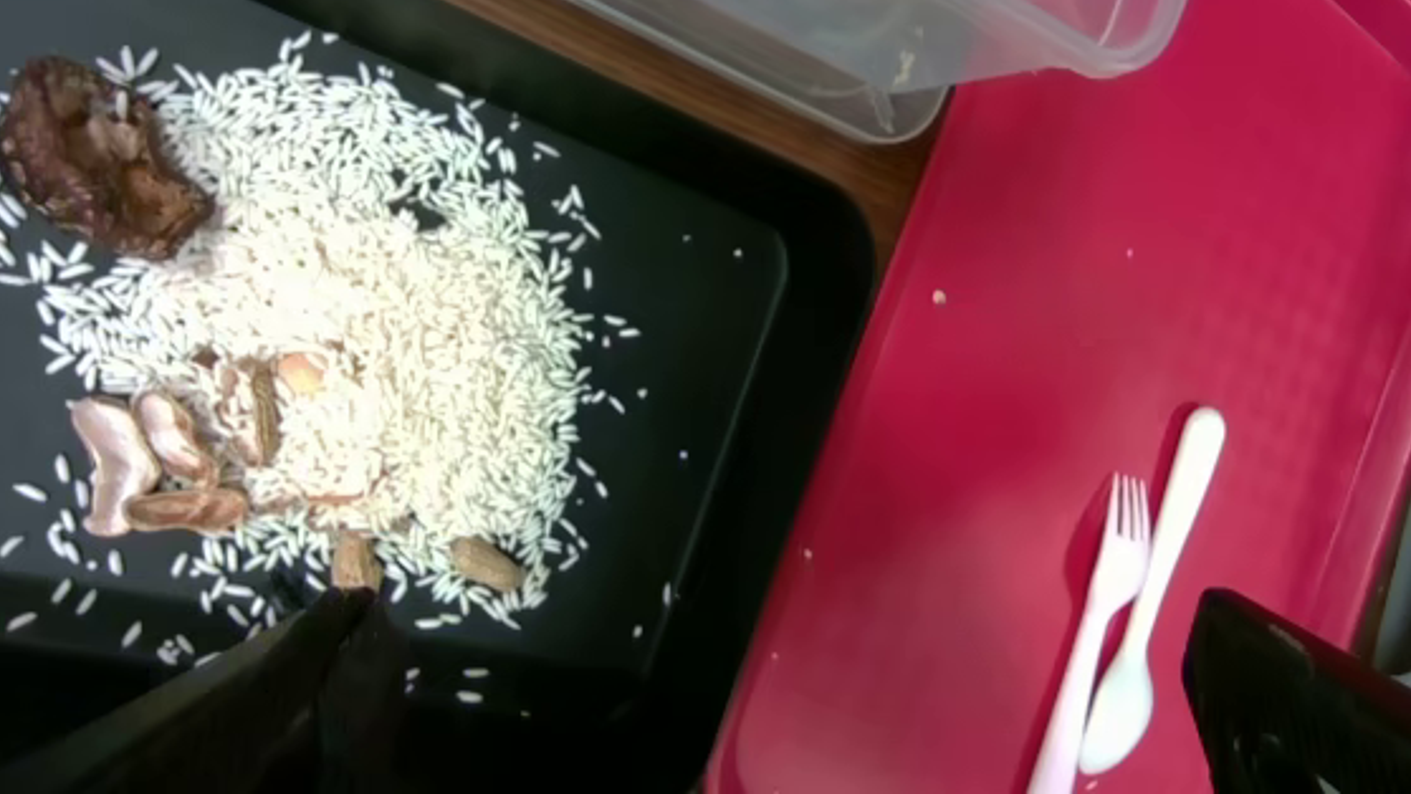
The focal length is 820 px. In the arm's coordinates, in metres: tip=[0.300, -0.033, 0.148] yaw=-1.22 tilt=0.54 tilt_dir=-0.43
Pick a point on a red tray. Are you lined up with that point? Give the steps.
Red tray: pixel (1202, 226)
Where the gripper would land: (583, 415)
Error right in the image ≈ 0.248 m
Error up in the image ≈ 0.063 m
Image right, in the arm's axes = (cos(yaw), sin(yaw)) = (cos(-1.22), sin(-1.22)) = (0.344, -0.939)
Image up, in the arm's axes = (-sin(yaw), cos(yaw)) = (0.939, 0.344)
Move = error right × image right + error up × image up = 0.248 × (0.344, -0.939) + 0.063 × (0.939, 0.344) = (0.144, -0.211) m
New position = tip + move = (0.300, -0.033) + (0.144, -0.211) = (0.444, -0.244) m
Length of the move = √(0.144² + (-0.211)²) = 0.255 m
Lined up (within 0.02 m)? 0.255 ≥ 0.02, so no
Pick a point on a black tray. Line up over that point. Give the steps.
Black tray: pixel (752, 317)
Where the gripper would land: (583, 415)
Error right in the image ≈ 0.052 m
Error up in the image ≈ 0.028 m
Image right, in the arm's axes = (cos(yaw), sin(yaw)) = (cos(-1.22), sin(-1.22)) = (0.344, -0.939)
Image up, in the arm's axes = (-sin(yaw), cos(yaw)) = (0.939, 0.344)
Move = error right × image right + error up × image up = 0.052 × (0.344, -0.939) + 0.028 × (0.939, 0.344) = (0.044, -0.039) m
New position = tip + move = (0.300, -0.033) + (0.044, -0.039) = (0.344, -0.072) m
Length of the move = √(0.044² + (-0.039)²) = 0.059 m
Lined up before moving (within 0.02 m)? 0.059 ≥ 0.02, so no
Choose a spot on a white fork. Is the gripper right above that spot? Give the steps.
White fork: pixel (1123, 557)
Where the gripper would land: (583, 415)
Error right in the image ≈ 0.211 m
Error up in the image ≈ -0.070 m
Image right, in the arm's axes = (cos(yaw), sin(yaw)) = (cos(-1.22), sin(-1.22)) = (0.344, -0.939)
Image up, in the arm's axes = (-sin(yaw), cos(yaw)) = (0.939, 0.344)
Move = error right × image right + error up × image up = 0.211 × (0.344, -0.939) + (-0.070) × (0.939, 0.344) = (0.007, -0.222) m
New position = tip + move = (0.300, -0.033) + (0.007, -0.222) = (0.307, -0.255) m
Length of the move = √(0.007² + (-0.222)²) = 0.222 m
Lined up (within 0.02 m)? 0.222 ≥ 0.02, so no
